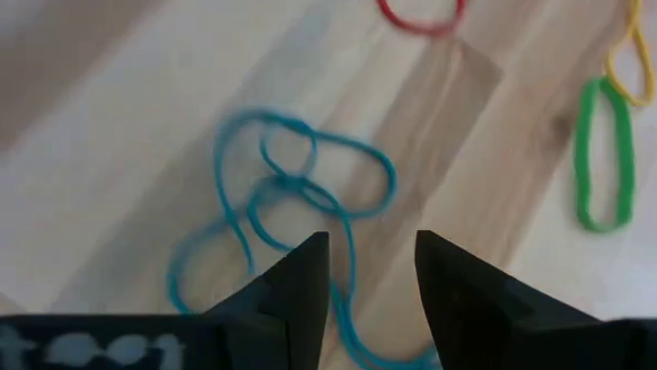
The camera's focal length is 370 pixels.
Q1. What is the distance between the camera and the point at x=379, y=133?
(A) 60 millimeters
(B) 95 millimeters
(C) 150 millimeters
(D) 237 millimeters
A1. C

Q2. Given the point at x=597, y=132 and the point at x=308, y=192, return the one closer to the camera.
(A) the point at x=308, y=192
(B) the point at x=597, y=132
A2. A

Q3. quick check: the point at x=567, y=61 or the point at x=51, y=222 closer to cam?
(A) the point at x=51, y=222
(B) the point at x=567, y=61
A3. A

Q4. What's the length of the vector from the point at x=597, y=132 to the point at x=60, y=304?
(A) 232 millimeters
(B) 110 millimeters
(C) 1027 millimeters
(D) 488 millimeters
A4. A

